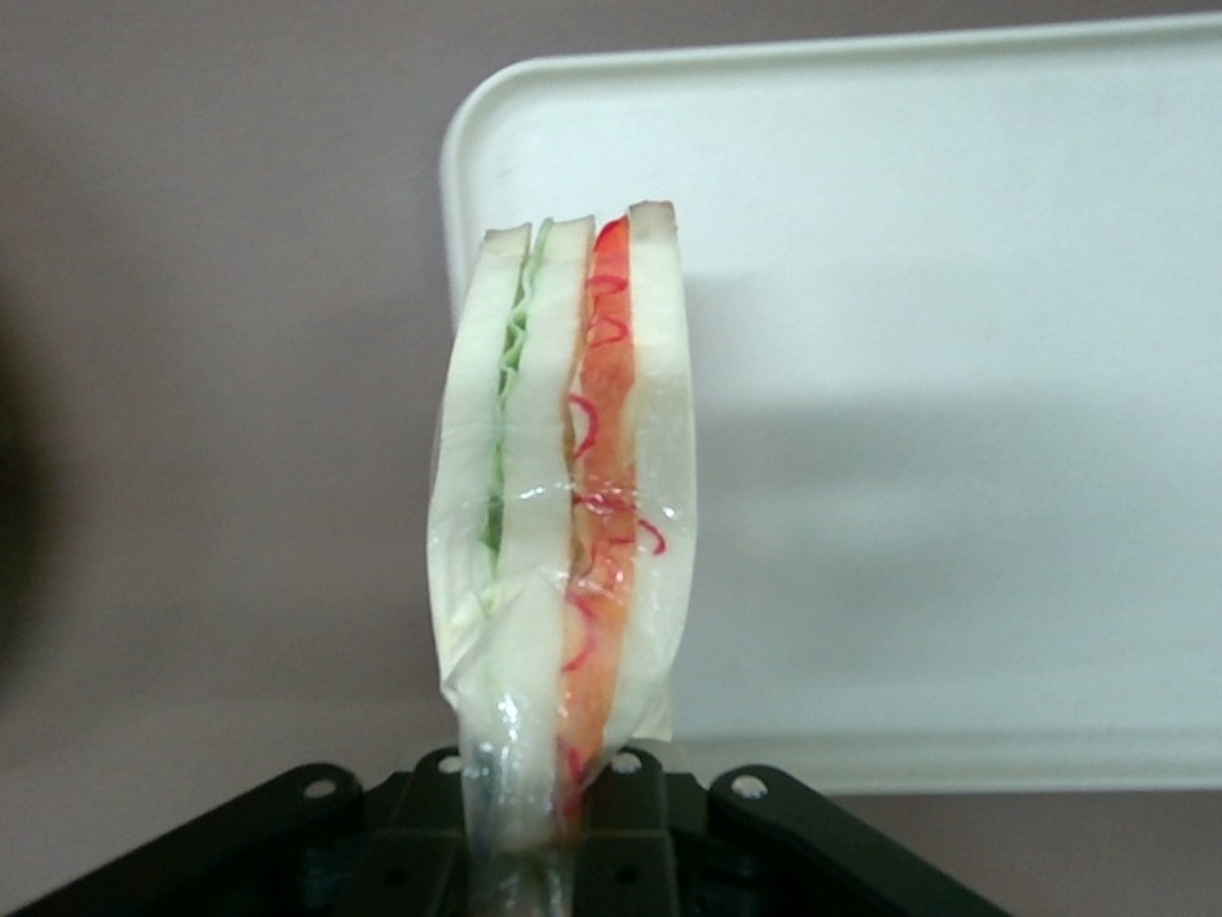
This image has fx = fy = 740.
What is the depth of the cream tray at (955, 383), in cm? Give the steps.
Actual span ≈ 27.4 cm
Edges: (830, 40), (841, 791)
Apparent span = √((841 - 830)² + (791 - 40)²) = 751 px
Depth = focal length · actual span / apparent span = 740 · 27.4 / 751 = 27.0 cm
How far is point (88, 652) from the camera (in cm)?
30.4
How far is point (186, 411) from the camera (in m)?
0.278
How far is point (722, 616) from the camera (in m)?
0.285
